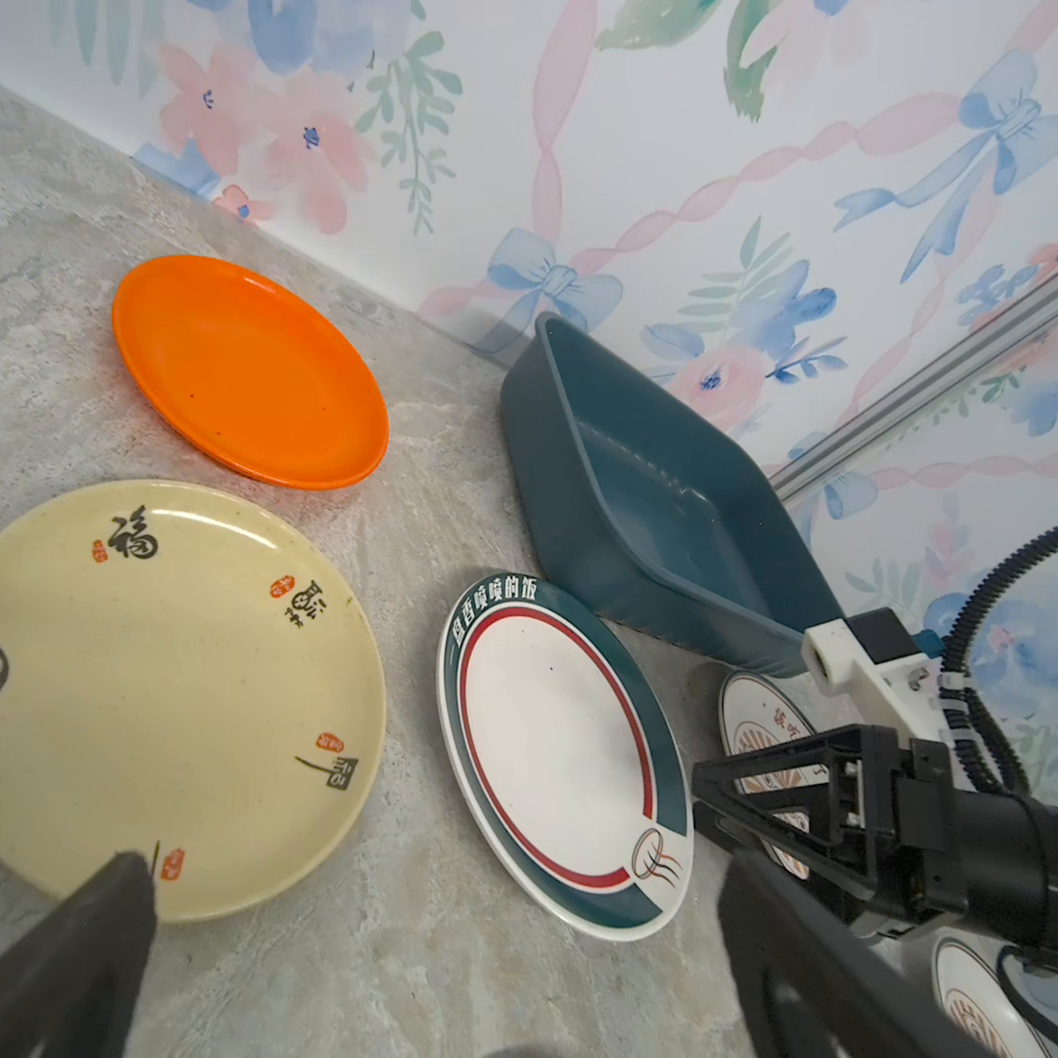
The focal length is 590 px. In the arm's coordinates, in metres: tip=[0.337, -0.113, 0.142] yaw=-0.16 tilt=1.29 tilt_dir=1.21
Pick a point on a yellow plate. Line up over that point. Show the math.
Yellow plate: at (154, 692)
Spot straight below the gripper: (178, 1008)
Offset right in the image ≈ -0.034 m
Offset up in the image ≈ 0.085 m
Image right, in the arm's axes = (cos(yaw), sin(yaw)) = (cos(-0.16), sin(-0.16)) = (0.987, -0.159)
Image up, in the arm's axes = (-sin(yaw), cos(yaw)) = (0.159, 0.987)
Move = offset right × image right + offset up × image up = -0.034 × (0.987, -0.159) + 0.085 × (0.159, 0.987) = (-0.020, 0.089) m
Goal = tip + move = (0.337, -0.113) + (-0.020, 0.089) = (0.317, -0.024) m
Distance to move = √((-0.020)² + 0.089²) = 0.091 m
Lined up before the move (within 0.02 m)? 0.091 ≥ 0.02, so no
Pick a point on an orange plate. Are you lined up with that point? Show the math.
Orange plate: at (237, 358)
Spot straight below the gripper: (178, 1008)
Offset right in the image ≈ -0.052 m, after correcting for the viewing angle (in raw pixels, the point is right of the landing spot)
Offset up in the image ≈ 0.271 m
Image right, in the arm's axes = (cos(yaw), sin(yaw)) = (cos(-0.16), sin(-0.16)) = (0.987, -0.159)
Image up, in the arm's axes = (-sin(yaw), cos(yaw)) = (0.159, 0.987)
Move = offset right × image right + offset up × image up = -0.052 × (0.987, -0.159) + 0.271 × (0.159, 0.987) = (-0.008, 0.276) m
Goal = tip + move = (0.337, -0.113) + (-0.008, 0.276) = (0.329, 0.163) m
Distance to move = √((-0.008)² + 0.276²) = 0.276 m
Lined up (within 0.02 m)? 0.276 ≥ 0.02, so no
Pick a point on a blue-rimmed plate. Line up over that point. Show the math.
Blue-rimmed plate: at (560, 743)
Spot straight below the gripper: (178, 1008)
Offset right in the image ≈ 0.175 m
Offset up in the image ≈ 0.123 m
Image right, in the arm's axes = (cos(yaw), sin(yaw)) = (cos(-0.16), sin(-0.16)) = (0.987, -0.159)
Image up, in the arm's axes = (-sin(yaw), cos(yaw)) = (0.159, 0.987)
Move = offset right × image right + offset up × image up = 0.175 × (0.987, -0.159) + 0.123 × (0.159, 0.987) = (0.192, 0.094) m
Goal = tip + move = (0.337, -0.113) + (0.192, 0.094) = (0.529, -0.019) m
Distance to move = √(0.192² + 0.094²) = 0.214 m
Lined up before the move (within 0.02 m)? 0.214 ≥ 0.02, so no
